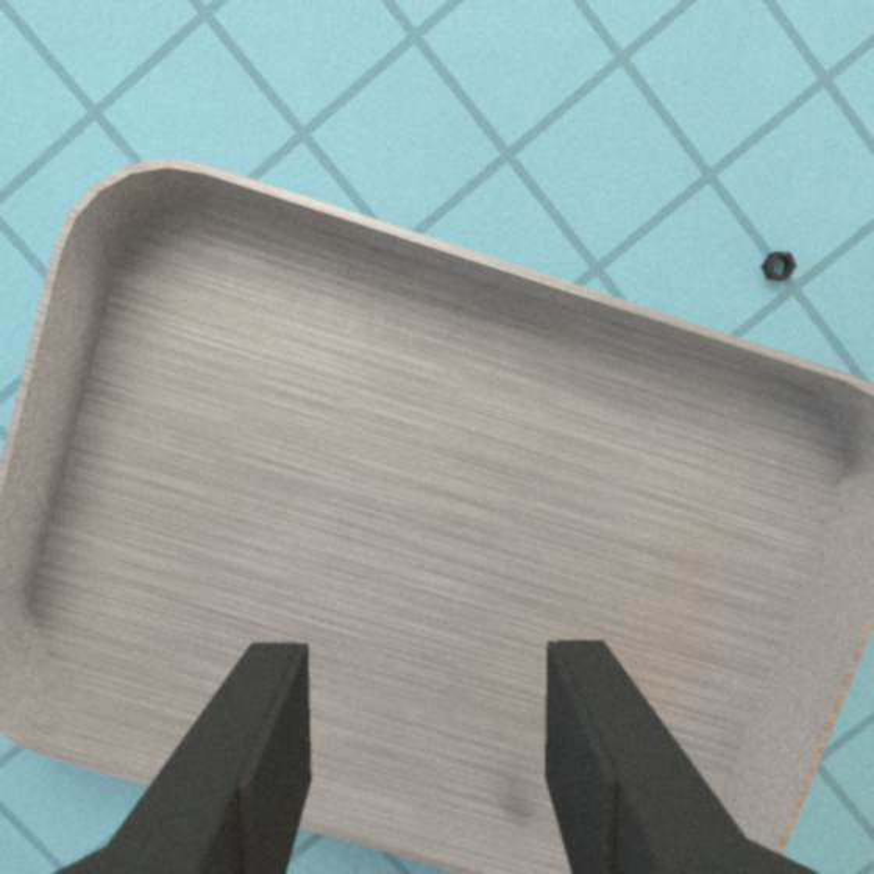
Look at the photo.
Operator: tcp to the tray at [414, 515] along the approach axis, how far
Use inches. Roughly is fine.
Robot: 6 inches.
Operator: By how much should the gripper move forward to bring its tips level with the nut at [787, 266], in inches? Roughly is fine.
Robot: 6 inches.
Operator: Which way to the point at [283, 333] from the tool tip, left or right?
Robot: Left.
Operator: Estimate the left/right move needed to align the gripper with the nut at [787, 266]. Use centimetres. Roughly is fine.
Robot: 13 centimetres right.
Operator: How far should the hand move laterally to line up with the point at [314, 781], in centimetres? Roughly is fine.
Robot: 4 centimetres left.
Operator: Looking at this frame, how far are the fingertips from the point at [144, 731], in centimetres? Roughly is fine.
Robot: 19 centimetres.
